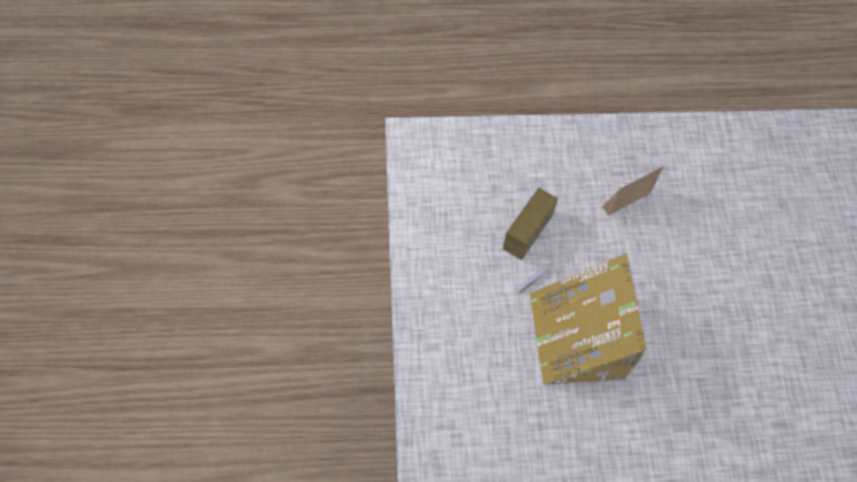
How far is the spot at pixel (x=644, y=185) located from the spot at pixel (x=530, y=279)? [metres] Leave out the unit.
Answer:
0.178
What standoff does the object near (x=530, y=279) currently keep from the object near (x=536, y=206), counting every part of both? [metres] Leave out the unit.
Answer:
0.022
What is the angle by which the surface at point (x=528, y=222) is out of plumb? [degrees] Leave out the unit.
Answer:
89
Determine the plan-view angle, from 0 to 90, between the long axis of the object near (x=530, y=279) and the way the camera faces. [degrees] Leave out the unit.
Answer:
46
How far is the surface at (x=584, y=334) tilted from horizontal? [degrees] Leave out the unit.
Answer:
44
